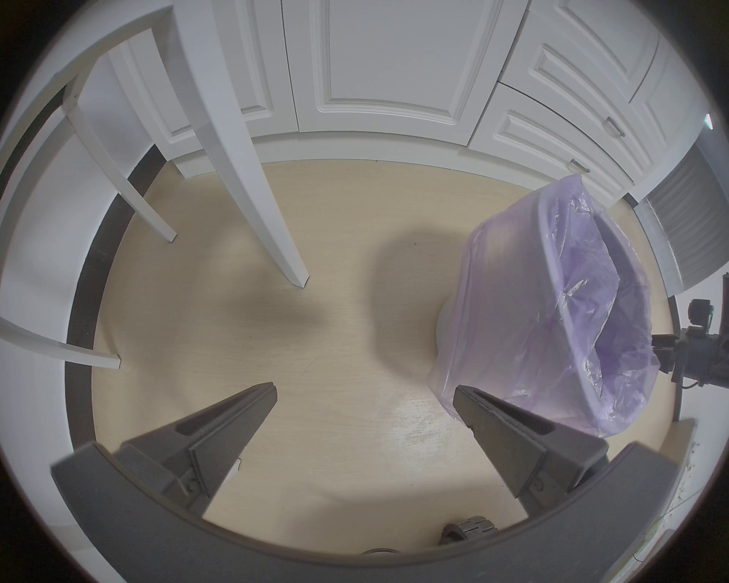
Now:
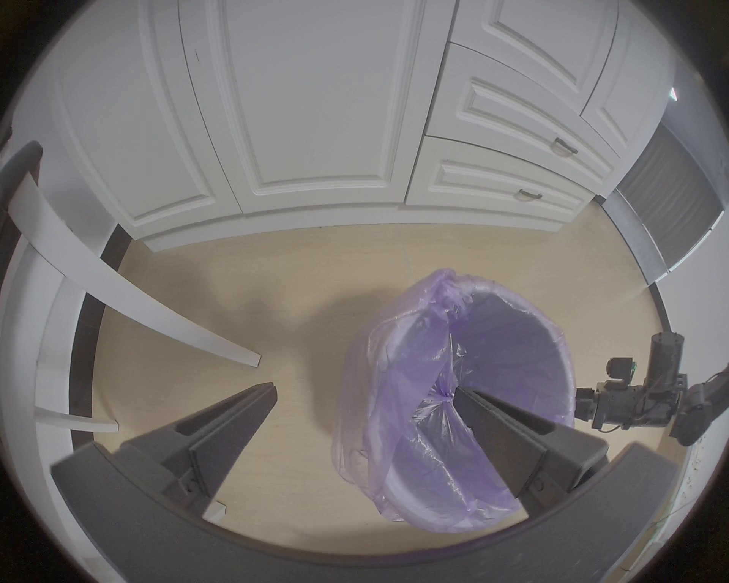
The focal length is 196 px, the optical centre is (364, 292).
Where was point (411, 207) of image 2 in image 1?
[471, 154]
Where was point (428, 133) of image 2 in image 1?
[502, 81]
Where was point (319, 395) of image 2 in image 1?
[377, 323]
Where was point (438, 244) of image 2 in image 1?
[494, 195]
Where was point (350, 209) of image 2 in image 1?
[412, 144]
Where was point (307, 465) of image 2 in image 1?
[355, 408]
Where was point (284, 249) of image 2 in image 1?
[338, 175]
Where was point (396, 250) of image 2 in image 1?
[455, 192]
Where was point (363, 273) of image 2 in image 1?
[424, 207]
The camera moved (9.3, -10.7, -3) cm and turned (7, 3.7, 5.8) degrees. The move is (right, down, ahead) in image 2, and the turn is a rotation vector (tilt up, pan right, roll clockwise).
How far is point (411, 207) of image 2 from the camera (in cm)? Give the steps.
In image 1: (471, 154)
Lens distortion: too large to triangulate
Depth ≈ 50.3 cm
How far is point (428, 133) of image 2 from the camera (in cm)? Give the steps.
In image 1: (502, 81)
Lens distortion: too large to triangulate
Depth ≈ 31.0 cm
